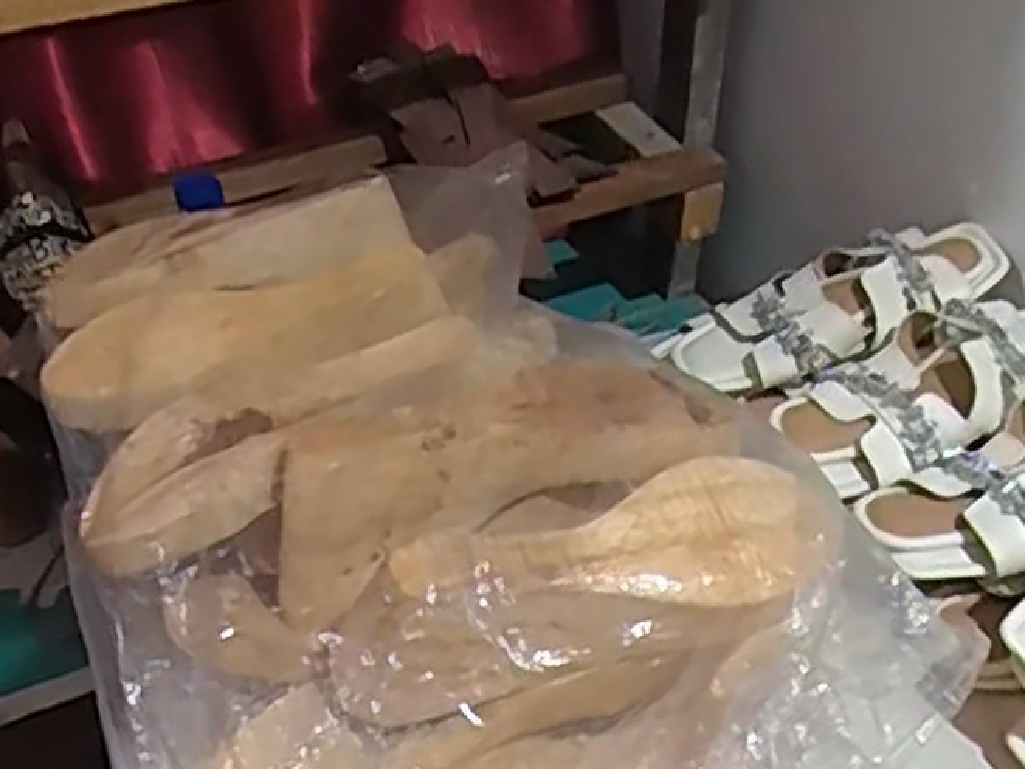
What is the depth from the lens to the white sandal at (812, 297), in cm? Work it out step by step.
Opposite edges: (690, 373), (987, 231)
Physical span across the view ≈ 24.4 cm
Span in pixels = sqrt((987 - 690)^2 + (373 - 231)^2) = 329 px
Focal length ≈ 1140 px
Distance from the camera = focal length * physical span / span in pixels = 1140 * 24.4 / 329 = 84.5 cm
